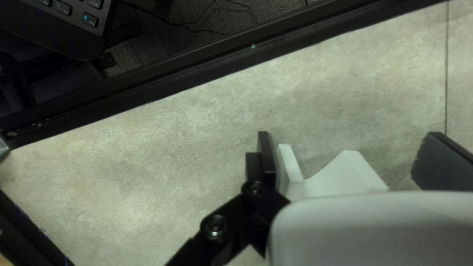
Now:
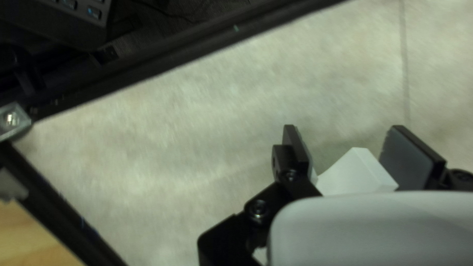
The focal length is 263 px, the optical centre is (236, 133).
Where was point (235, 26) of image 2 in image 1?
[253, 45]
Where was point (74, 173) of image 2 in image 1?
[57, 206]
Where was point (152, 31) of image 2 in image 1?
[152, 39]
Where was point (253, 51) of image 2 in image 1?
[273, 75]
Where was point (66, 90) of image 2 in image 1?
[51, 113]
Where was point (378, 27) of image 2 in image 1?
[420, 52]
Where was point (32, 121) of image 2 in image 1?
[10, 148]
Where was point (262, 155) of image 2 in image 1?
hidden
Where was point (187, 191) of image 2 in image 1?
[188, 228]
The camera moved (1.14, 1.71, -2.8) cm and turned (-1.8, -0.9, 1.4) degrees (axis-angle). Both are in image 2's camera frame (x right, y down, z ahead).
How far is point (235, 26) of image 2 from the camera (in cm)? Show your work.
In image 1: (253, 45)
Lens distortion: small
With the camera's turn undone = (253, 45) rotated by (1.8, 0.9, -1.4) degrees = (255, 35)
Disparity in x = 255 − 235 = 20 px
Pixels from centre = 255 − 236 = 19 px
Depth = (focal length × move right − pixels from centre × move ahead) ÷ disparity = (263 × 1.14 − 19 × (-2.8)) ÷ 20 = (299.82 − (-53.2)) ÷ 20 = 353.02 ÷ 20 = 17.7 cm
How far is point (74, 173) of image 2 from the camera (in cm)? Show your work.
In image 1: (57, 206)
Lens distortion: small
With the camera's turn undone = (57, 206) rotated by (1.8, 0.9, -1.4) degrees = (66, 201)
Disparity in y = 201 − 173 = 28 px
Pixels from centre = 201 − 133 = 68 px
Depth = (focal length × move down − pixels from centre × move ahead) ÷ disparity = (263 × 1.71 − 68 × (-2.8)) ÷ 28 = (449.73 − (-190.4)) ÷ 28 = 640.13 ÷ 28 = 22.9 cm
